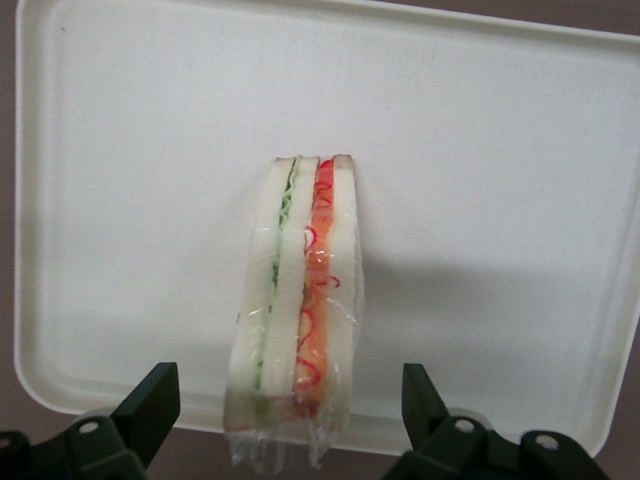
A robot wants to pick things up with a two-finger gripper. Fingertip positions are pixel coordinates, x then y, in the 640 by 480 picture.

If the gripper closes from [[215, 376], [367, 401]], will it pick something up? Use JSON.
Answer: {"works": true}

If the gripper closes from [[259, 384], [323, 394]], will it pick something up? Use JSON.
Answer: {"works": false, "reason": "too_narrow"}

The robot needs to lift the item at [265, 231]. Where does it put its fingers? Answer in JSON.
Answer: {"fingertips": [[207, 302], [391, 334]]}

